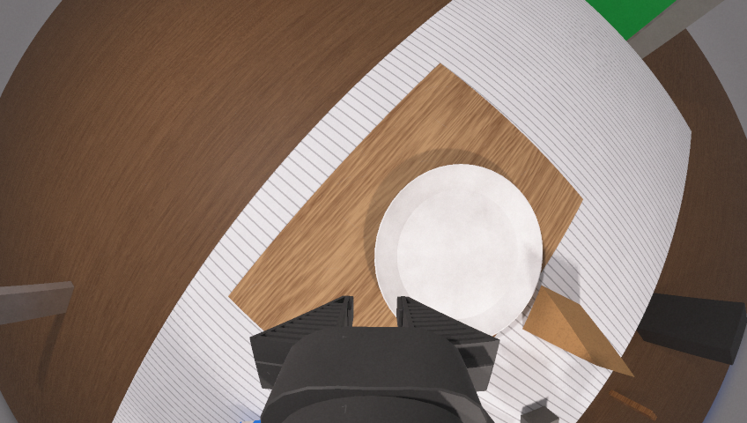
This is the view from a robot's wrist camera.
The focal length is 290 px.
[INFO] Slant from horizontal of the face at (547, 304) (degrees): 90
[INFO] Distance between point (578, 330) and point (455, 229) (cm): 20.5
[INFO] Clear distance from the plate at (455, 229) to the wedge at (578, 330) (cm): 2.8
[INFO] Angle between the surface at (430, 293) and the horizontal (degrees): 0
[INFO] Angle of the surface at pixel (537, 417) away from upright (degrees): 0
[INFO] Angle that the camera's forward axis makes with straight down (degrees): 6
